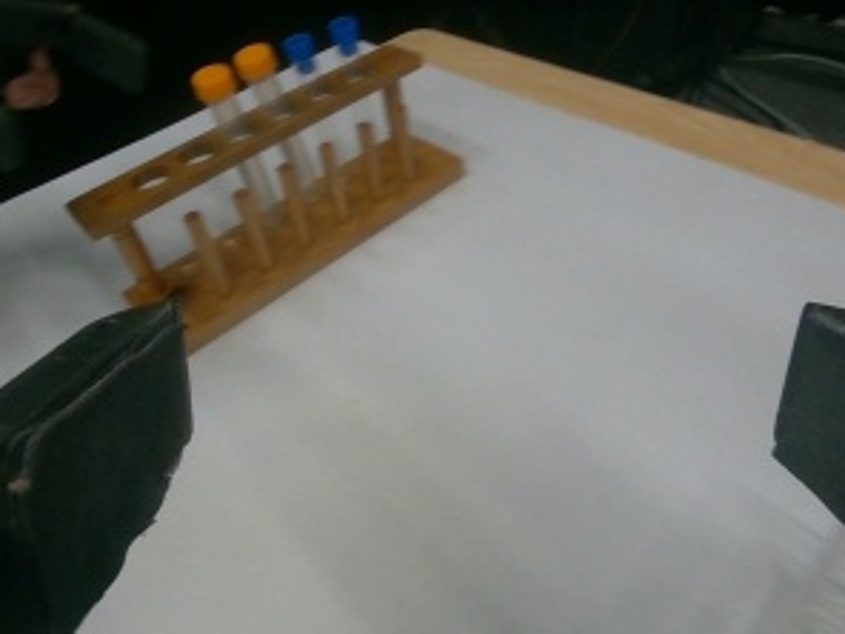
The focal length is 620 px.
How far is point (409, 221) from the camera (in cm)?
42.8
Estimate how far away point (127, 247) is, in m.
0.35
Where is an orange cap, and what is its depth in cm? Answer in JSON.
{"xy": [252, 58], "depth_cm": 34.9}
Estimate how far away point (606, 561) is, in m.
0.25
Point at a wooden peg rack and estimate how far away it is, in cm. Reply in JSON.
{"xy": [241, 269], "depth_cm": 38.8}
